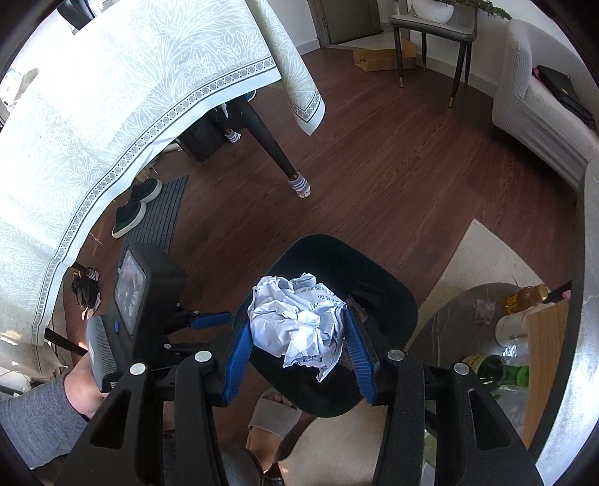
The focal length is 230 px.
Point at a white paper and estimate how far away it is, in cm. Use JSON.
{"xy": [296, 314], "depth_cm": 9.9}
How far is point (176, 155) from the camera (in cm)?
110.1
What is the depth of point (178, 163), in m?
1.051
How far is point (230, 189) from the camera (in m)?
0.844
